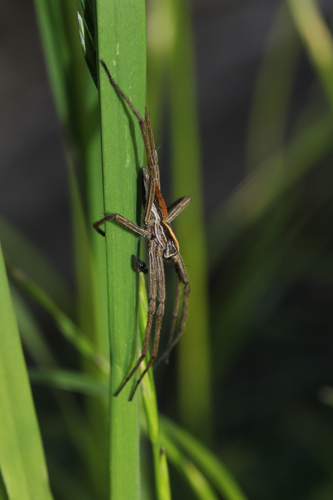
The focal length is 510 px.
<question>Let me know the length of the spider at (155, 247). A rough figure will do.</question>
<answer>0.04 meters</answer>
